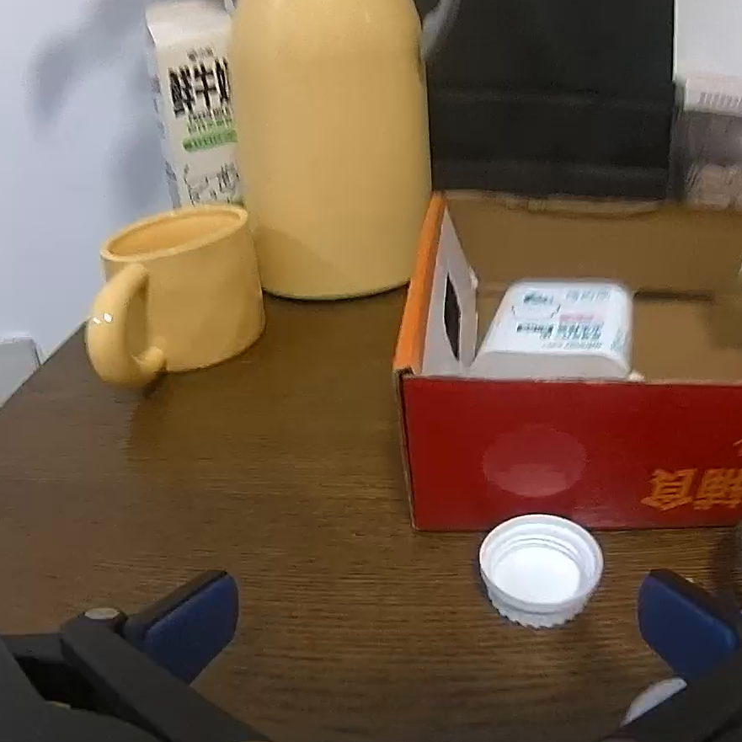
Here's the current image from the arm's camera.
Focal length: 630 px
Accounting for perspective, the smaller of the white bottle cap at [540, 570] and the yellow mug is the white bottle cap.
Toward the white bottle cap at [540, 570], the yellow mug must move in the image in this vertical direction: down.
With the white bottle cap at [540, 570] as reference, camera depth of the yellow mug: farther.
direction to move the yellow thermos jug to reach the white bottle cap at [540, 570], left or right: right
